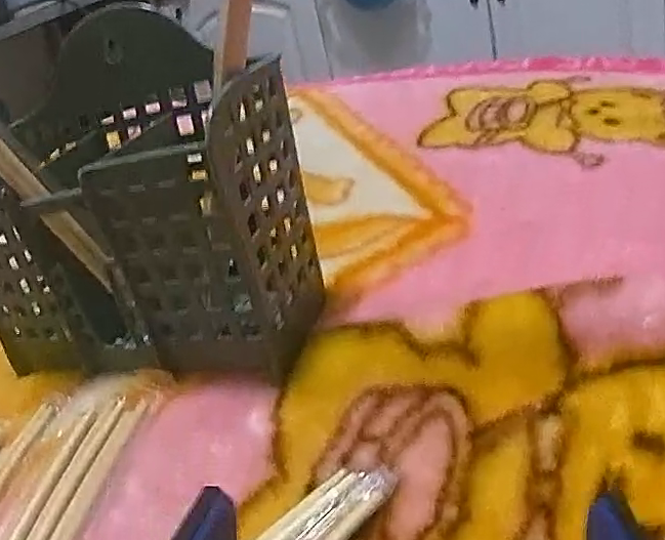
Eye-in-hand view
Operator: How far back from the lens is the point at <377, 224>? Reply in plain English.
Robot: About 36.6 cm.
Operator: I need to know if the point at <116, 314> is closer than 57 cm to the camera. Answer yes or no.
Robot: Yes
Operator: Which of the point at <425, 306> and the point at <381, 194> is at the front, depth-wise? Reply in plain English.
Robot: That would be the point at <425, 306>.
Operator: The point at <262, 369> vs the point at <523, 363>: is the first one farther from the camera? Answer yes or no.
Robot: Yes
Operator: Say the depth of the point at <625, 317>. Reply in plain English.
Robot: Approximately 22.6 cm.
Operator: What's the 3D distance the point at <425, 306> to the point at <377, 224>? Reply in plain English.
Robot: Around 11.2 cm, point to point.
